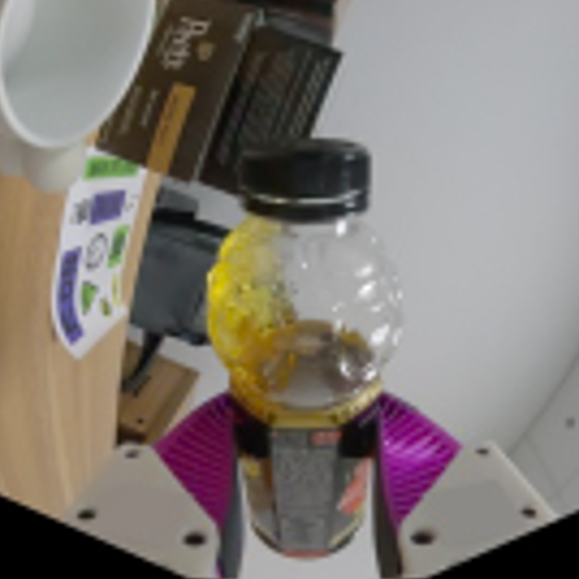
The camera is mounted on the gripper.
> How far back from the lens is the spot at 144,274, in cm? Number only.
104.0
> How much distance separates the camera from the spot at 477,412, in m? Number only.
1.798
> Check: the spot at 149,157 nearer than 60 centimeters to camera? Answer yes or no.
yes
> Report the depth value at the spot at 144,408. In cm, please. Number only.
113.0
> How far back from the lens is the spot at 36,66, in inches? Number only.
5.0
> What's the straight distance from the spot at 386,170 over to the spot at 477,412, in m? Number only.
1.370
